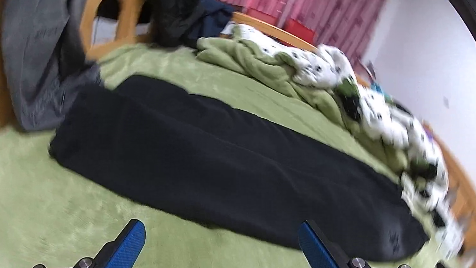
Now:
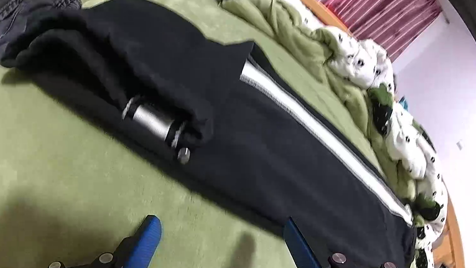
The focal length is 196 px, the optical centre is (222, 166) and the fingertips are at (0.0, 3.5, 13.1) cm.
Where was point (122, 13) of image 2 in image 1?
[136, 88]
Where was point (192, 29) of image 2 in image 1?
[181, 91]
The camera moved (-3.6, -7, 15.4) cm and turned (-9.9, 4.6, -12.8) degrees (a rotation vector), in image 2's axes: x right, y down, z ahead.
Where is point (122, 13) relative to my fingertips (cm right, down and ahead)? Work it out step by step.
Match in image 1: (136, 88)
Lens distortion: too large to triangulate
Depth ≈ 16.8 cm
Right of the camera ≈ -12.9 cm
Down from the camera ≈ -19.7 cm
From the fingertips = (right, down, depth) - fingertips = (-12.9, -19.7, 16.8) - (0.0, 3.5, 13.1) = (-12.9, -23.2, 3.7) cm
Would closing now pinch that exact spot? no
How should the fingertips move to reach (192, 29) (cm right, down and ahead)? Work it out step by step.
Match in image 1: (181, 91)
Lens distortion: too large to triangulate
Depth ≈ 22.4 cm
Right of the camera ≈ -4.3 cm
Down from the camera ≈ -19.4 cm
From the fingertips = (right, down, depth) - fingertips = (-4.3, -19.4, 22.4) - (0.0, 3.5, 13.1) = (-4.3, -22.9, 9.3) cm
Would closing now pinch that exact spot? no
